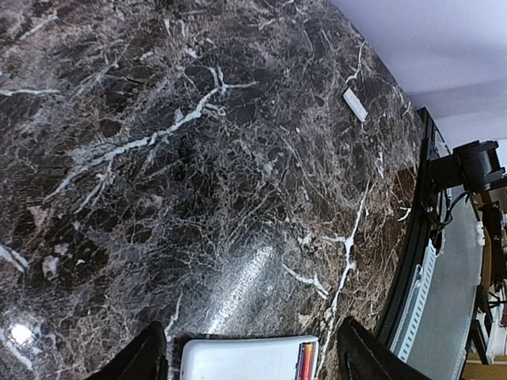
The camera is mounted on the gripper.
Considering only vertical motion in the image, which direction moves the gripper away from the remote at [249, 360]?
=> up
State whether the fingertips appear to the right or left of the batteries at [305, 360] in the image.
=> left
